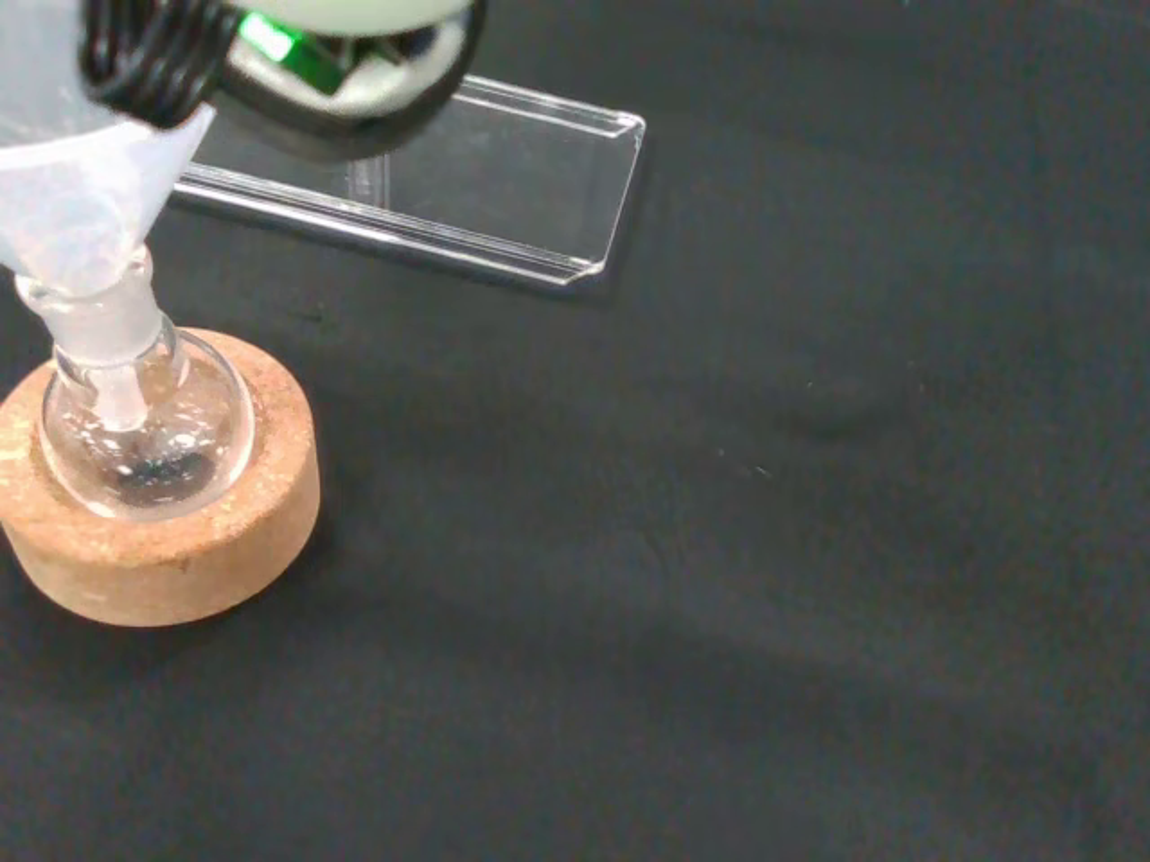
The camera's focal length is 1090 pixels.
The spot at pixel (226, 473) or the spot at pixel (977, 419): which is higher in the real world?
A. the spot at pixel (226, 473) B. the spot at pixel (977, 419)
A
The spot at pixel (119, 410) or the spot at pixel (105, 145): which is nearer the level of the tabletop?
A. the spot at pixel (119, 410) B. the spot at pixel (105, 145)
A
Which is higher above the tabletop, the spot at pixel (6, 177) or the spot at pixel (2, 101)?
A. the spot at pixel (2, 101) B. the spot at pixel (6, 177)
B
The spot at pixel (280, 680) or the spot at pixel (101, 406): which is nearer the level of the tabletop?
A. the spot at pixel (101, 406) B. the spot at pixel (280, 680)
B
